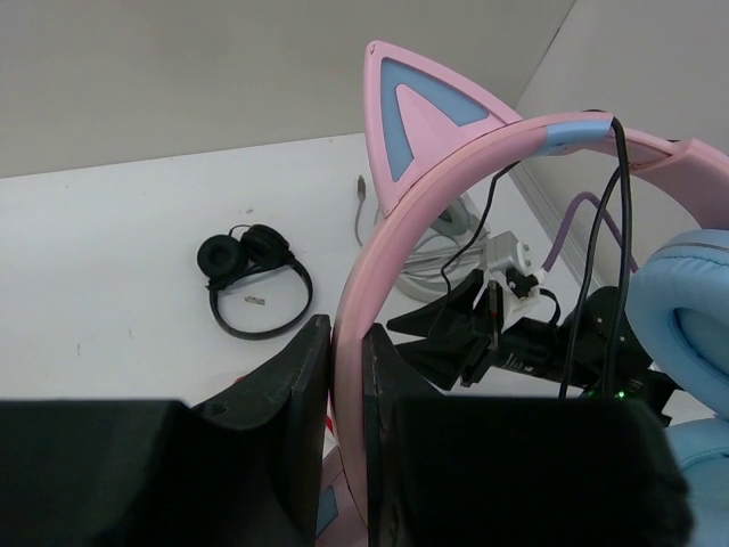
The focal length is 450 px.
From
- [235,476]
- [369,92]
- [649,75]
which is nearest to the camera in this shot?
[235,476]

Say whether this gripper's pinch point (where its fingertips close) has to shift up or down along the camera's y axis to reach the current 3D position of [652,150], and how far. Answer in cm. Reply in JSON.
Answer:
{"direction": "up", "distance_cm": 6.0}

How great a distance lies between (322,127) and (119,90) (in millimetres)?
341

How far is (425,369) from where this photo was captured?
456 millimetres

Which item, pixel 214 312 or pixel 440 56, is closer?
pixel 214 312

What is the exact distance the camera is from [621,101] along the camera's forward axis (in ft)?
2.469

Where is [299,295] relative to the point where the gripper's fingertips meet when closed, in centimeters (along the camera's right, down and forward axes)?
(-9.4, 1.1, 53.9)

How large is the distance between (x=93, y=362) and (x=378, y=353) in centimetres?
60.3

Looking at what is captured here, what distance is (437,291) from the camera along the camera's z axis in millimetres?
692

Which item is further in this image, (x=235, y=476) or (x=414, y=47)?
(x=414, y=47)

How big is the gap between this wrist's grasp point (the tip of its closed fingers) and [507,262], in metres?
0.260

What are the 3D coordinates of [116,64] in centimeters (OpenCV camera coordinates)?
(-33.9, -29.1, 60.4)

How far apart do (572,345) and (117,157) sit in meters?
0.733

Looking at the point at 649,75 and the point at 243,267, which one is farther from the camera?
the point at 649,75

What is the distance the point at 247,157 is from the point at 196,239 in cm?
19.4

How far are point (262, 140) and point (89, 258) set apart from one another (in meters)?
0.351

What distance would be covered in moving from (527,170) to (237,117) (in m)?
0.601

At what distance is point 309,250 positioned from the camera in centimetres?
73.2

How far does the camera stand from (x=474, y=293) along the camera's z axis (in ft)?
1.435

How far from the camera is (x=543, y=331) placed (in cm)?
42.8

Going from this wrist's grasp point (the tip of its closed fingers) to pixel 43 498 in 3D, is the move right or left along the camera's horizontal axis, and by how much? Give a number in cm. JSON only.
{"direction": "left", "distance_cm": 1.6}

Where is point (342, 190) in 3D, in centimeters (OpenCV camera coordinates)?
(-4.0, -15.6, 80.7)

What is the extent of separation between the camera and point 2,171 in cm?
68.4

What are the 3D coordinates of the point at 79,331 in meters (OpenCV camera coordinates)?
(-0.387, 0.072, 0.601)

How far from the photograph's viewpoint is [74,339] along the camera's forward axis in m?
0.595

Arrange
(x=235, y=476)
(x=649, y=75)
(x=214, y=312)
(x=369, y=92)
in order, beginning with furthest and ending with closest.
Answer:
(x=649, y=75) → (x=214, y=312) → (x=369, y=92) → (x=235, y=476)

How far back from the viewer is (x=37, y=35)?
54.2 centimetres
